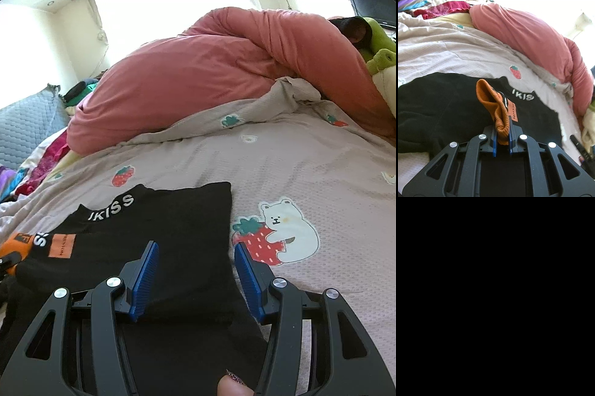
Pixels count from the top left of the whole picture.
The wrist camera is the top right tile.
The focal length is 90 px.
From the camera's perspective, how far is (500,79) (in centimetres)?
24.9

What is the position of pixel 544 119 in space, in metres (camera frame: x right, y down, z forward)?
(0.161, 0.071, 0.276)

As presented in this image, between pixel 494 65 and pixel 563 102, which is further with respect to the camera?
pixel 563 102

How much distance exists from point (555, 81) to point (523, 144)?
502mm

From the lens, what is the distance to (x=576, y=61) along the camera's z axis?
1.375 ft

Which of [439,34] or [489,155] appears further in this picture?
[439,34]

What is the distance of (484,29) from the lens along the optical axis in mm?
373

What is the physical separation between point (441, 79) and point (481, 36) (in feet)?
1.003

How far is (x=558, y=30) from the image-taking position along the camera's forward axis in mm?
1821

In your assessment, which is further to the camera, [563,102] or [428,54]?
[563,102]

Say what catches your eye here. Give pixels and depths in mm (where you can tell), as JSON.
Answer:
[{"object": "orange ribbed cuff", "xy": [490, 97]}, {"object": "black sweater", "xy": [441, 98], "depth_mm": 141}]

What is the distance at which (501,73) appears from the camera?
29.8 cm

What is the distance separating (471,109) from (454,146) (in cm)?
10.7

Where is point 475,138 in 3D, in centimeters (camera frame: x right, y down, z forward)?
(-1.9, 3.5, 7.6)

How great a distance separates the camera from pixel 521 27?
327 mm

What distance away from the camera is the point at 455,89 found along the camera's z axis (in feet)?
0.551

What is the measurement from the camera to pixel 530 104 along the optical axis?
27.7 cm

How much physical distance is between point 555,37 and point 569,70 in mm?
270
